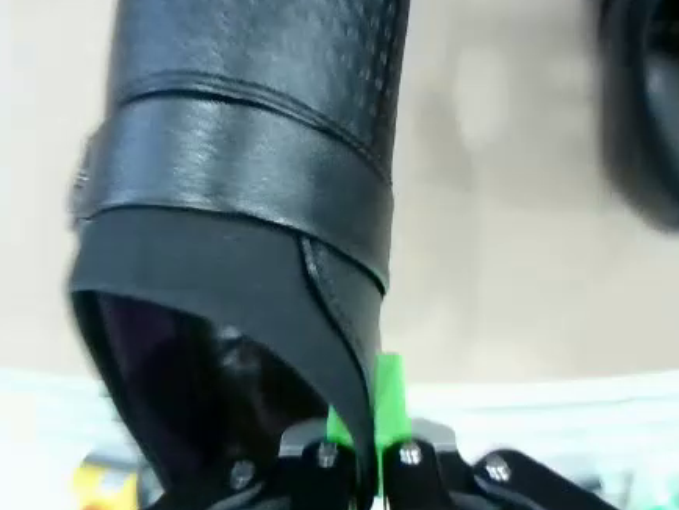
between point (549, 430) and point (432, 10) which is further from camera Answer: Point (549, 430).
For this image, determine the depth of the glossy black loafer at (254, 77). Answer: 9.5 centimetres.
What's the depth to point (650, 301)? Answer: 29.1 centimetres.
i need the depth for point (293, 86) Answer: 9.7 centimetres.
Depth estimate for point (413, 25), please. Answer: 26.8 centimetres.
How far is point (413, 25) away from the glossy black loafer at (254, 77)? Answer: 20.0 centimetres.
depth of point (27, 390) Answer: 57.7 centimetres.
